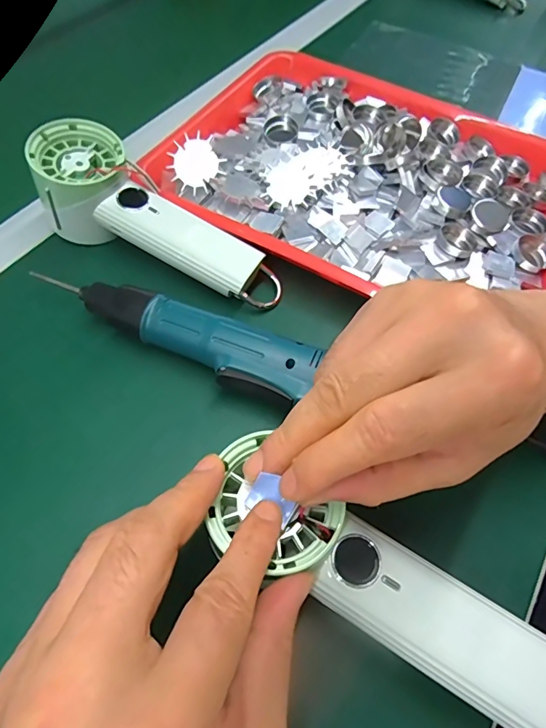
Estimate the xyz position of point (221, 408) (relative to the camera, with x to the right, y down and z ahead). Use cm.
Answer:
(-3.2, 2.8, 28.7)

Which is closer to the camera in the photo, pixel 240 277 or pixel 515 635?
pixel 515 635

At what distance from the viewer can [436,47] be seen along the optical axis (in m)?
0.553

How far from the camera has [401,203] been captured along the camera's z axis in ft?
1.212

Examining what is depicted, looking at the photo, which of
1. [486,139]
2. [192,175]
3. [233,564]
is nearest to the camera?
[233,564]

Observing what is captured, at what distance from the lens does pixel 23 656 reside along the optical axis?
0.136 m

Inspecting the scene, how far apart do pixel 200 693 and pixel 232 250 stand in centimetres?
26.0

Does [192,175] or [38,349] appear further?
[192,175]

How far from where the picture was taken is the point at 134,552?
0.143 metres

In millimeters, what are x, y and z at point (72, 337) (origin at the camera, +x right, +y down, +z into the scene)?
(-136, -18, 309)

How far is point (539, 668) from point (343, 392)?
0.139 m

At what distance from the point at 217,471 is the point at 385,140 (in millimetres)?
341

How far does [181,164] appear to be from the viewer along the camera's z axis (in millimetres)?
347

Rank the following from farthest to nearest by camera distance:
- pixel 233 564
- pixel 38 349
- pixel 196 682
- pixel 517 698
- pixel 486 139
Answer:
pixel 486 139
pixel 38 349
pixel 517 698
pixel 233 564
pixel 196 682

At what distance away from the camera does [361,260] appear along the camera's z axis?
341 mm

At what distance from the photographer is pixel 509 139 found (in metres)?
0.408

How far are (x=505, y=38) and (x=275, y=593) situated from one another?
72.9cm

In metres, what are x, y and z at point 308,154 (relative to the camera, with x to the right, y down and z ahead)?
(0.028, -0.165, 0.360)

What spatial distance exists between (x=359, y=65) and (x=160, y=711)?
0.745 m

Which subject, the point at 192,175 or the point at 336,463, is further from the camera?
the point at 192,175

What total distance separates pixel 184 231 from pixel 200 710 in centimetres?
27.3

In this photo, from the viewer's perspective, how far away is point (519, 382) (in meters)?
0.152

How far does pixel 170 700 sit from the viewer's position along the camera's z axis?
117mm
